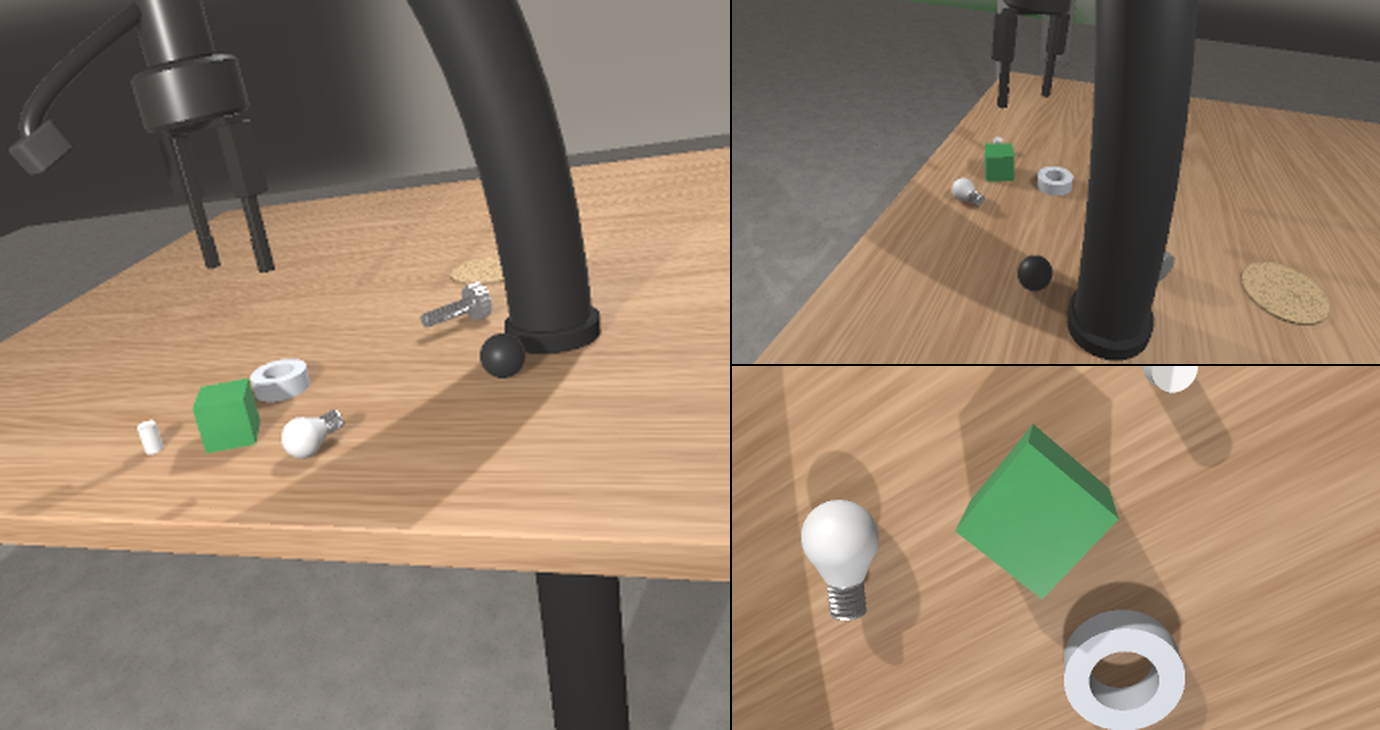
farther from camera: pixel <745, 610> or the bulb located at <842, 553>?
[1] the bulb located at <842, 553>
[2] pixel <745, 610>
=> [2]
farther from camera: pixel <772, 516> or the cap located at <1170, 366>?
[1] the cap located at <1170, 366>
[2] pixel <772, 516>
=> [2]
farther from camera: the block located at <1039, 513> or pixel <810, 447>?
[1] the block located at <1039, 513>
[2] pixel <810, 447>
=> [2]
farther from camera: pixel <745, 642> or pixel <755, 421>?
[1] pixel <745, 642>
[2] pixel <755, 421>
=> [1]
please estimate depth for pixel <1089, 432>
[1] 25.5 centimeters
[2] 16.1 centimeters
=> [1]
